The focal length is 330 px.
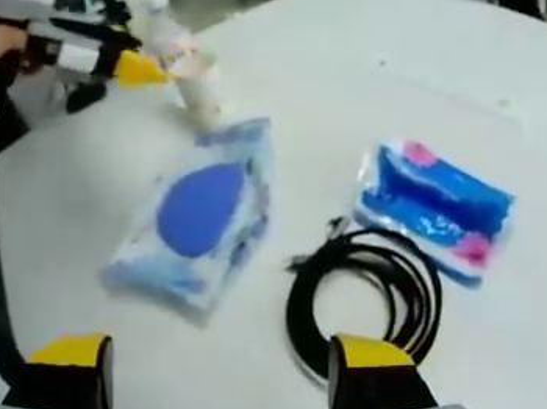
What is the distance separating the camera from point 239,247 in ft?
0.88

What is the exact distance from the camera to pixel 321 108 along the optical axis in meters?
0.40

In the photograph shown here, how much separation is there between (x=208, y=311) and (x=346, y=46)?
491 mm

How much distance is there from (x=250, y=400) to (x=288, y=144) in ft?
0.86

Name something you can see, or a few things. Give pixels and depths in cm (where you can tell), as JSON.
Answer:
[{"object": "tissue packet", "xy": [433, 205], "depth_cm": 25.3}, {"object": "cable", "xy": [366, 291]}, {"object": "bottle", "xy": [171, 44], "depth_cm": 38.1}, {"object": "wipes pack", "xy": [194, 216], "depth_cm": 29.7}]

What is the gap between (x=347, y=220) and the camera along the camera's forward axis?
0.26 m

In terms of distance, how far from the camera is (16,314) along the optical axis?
0.25m

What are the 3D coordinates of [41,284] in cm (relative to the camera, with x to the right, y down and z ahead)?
(-23.6, 8.9, 27.5)

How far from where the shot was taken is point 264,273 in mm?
257

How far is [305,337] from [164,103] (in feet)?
1.39

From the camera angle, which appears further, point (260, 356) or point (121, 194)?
point (121, 194)

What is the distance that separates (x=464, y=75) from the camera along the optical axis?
1.341ft

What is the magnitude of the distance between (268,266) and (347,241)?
66 mm

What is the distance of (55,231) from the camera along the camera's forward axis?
0.33m

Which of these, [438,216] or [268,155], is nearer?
[438,216]

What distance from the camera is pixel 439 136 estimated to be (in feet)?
1.09

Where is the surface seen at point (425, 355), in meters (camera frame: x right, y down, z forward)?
(0.098, 0.092, 0.175)

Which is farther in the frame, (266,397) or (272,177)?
(272,177)
